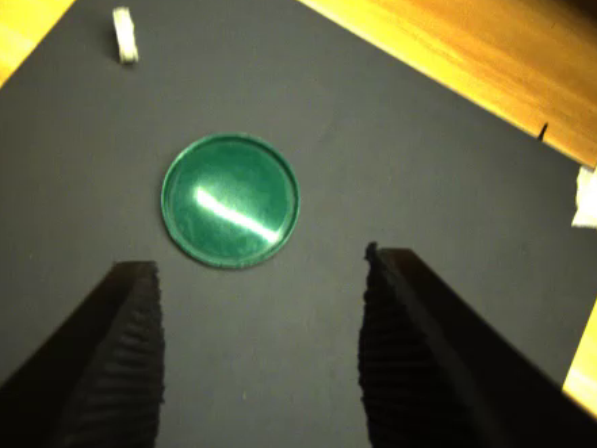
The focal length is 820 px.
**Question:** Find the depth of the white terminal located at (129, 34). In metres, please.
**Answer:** Close to 0.387 m.

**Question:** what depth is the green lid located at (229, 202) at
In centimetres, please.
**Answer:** 39.4 cm or so.

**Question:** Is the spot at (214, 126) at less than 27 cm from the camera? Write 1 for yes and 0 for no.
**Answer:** 0

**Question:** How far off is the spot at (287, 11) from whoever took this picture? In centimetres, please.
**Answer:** It's about 42.7 cm away.

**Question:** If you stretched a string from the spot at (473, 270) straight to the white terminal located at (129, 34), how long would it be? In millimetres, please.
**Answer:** That's roughly 201 mm.

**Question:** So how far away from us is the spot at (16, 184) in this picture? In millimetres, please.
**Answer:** Depth: 381 mm.

